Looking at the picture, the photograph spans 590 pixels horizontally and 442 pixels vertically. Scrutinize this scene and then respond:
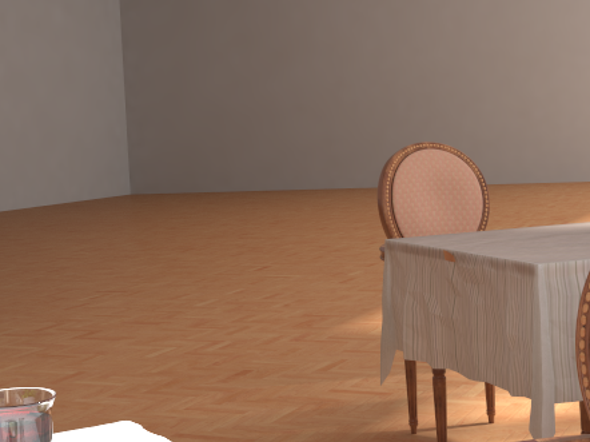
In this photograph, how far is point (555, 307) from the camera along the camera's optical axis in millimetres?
2610

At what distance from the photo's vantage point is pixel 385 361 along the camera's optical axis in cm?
333

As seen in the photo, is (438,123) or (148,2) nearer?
(438,123)

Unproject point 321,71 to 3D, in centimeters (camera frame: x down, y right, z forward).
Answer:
(-244, 42, 1929)

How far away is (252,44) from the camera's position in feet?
64.8

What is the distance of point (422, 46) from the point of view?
18555 millimetres

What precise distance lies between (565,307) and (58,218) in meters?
13.3

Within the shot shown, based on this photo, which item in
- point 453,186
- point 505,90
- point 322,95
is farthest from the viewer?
point 322,95

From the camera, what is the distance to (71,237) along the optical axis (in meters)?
12.3

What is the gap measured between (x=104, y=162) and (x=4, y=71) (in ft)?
9.91

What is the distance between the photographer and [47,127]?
18.8 metres

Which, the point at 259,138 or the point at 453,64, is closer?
the point at 453,64

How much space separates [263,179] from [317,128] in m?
1.29

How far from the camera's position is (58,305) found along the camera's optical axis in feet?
23.6

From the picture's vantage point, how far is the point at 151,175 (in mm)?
20799

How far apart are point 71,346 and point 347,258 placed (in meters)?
3.64

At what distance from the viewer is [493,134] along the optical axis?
718 inches

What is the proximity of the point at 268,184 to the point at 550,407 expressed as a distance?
56.8ft

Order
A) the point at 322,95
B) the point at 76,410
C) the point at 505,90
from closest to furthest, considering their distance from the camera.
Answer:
the point at 76,410
the point at 505,90
the point at 322,95

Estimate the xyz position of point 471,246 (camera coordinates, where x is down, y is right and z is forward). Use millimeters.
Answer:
(63, 443, 3022)

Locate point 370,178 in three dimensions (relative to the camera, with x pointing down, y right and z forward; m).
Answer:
(-0.69, 1.20, 19.11)

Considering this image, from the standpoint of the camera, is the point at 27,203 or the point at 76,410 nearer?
the point at 76,410

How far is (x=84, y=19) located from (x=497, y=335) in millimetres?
17818
